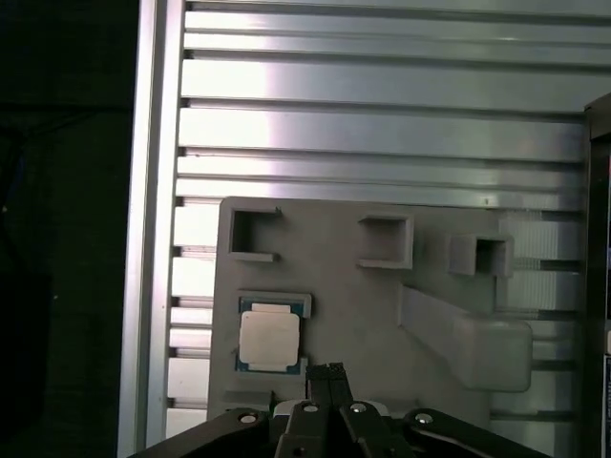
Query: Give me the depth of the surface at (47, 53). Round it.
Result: 115 centimeters.
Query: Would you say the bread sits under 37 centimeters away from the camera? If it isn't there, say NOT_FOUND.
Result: NOT_FOUND
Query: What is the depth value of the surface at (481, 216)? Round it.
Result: 30 centimeters.
